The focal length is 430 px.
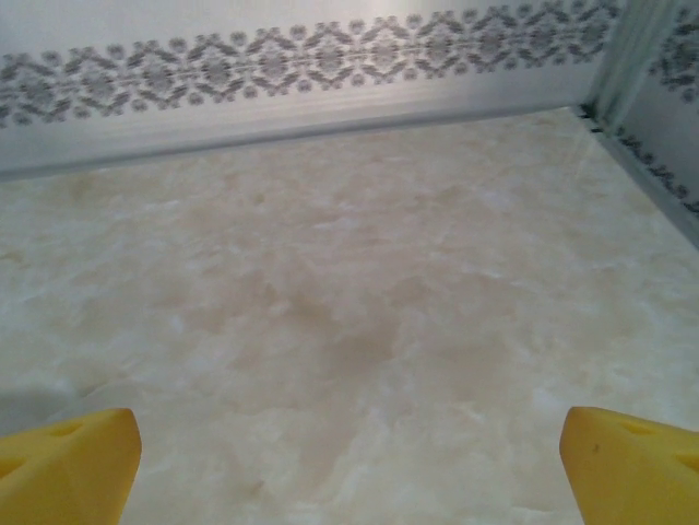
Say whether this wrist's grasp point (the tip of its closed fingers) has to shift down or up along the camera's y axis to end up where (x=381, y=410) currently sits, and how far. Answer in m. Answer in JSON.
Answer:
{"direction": "down", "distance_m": 0.060}

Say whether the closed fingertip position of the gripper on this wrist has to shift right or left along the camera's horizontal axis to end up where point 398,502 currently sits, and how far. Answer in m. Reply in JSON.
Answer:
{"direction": "right", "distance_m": 0.028}

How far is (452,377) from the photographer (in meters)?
0.299

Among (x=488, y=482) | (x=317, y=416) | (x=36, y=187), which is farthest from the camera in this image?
(x=36, y=187)

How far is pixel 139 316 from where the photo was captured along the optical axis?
1.106 ft

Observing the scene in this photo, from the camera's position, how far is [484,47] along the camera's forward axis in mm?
469

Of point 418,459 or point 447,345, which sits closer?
point 418,459

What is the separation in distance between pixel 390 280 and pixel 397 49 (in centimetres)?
26.3

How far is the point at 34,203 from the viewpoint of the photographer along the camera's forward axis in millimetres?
424

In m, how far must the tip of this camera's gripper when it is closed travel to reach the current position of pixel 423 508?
0.192

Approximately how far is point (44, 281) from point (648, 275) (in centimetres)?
50.5

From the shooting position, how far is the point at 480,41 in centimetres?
46.3

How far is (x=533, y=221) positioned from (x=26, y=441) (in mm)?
395

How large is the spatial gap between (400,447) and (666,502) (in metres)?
0.220

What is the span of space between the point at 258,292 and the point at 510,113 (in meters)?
0.373

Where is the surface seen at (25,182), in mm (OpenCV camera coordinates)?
(-340, -89, 446)

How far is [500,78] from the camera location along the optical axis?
0.498m

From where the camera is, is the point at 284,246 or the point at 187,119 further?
the point at 187,119

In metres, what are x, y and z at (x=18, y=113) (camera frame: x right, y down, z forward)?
(-0.339, -0.157, 0.435)

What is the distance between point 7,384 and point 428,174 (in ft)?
1.291

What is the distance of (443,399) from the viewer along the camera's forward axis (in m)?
0.289

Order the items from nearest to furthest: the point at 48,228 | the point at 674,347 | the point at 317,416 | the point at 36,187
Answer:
the point at 317,416 → the point at 674,347 → the point at 48,228 → the point at 36,187

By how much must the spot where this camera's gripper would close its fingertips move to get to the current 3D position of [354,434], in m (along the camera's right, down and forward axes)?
(0.002, 0.073, 0.183)

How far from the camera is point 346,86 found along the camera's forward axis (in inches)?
18.71

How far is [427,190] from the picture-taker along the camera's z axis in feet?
1.379

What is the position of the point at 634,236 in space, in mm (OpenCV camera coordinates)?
(251, -27, 376)

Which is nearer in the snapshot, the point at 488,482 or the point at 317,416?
the point at 488,482
